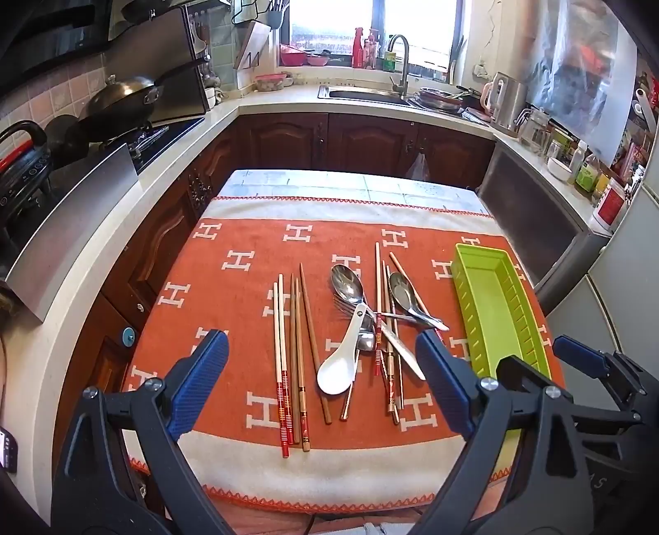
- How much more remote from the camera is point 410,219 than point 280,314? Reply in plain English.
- 15.8 cm farther.
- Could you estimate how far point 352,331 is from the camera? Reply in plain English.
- Close to 30.4 cm.
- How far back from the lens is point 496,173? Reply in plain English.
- 85.8 cm, roughly.
